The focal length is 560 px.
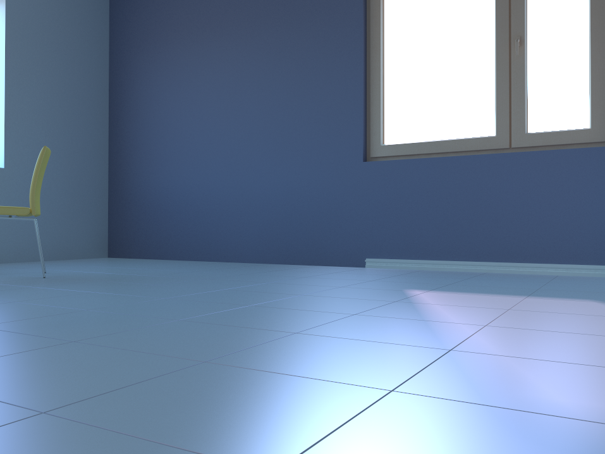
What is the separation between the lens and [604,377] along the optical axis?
39.3 inches

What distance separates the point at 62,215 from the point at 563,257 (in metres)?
3.75

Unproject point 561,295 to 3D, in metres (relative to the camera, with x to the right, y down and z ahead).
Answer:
(1.02, 0.27, 2.21)

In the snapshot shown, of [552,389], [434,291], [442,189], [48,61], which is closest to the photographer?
[552,389]

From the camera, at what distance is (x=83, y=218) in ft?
15.7

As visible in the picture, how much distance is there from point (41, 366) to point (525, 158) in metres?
2.92

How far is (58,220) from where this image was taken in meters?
4.57

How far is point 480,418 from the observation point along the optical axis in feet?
2.56

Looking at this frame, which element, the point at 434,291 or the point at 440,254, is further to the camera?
the point at 440,254

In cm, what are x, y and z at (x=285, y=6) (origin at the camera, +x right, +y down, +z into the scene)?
(-13, -162, 409)

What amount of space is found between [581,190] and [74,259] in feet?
12.6

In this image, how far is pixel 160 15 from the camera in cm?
471

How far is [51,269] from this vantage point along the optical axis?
11.7 feet

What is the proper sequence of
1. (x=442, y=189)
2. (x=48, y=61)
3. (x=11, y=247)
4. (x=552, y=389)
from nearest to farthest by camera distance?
(x=552, y=389) < (x=442, y=189) < (x=11, y=247) < (x=48, y=61)

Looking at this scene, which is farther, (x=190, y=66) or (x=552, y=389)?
(x=190, y=66)

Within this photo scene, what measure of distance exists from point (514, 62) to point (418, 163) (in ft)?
2.67

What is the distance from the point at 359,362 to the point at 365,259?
2.69 m

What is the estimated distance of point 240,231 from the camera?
429 cm

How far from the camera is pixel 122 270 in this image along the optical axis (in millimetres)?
3457

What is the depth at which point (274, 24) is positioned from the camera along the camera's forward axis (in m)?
4.14

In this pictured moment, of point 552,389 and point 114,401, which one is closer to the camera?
point 114,401

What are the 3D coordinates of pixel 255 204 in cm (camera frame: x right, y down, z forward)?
(-35, -17, 422)

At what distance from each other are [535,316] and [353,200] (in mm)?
2205
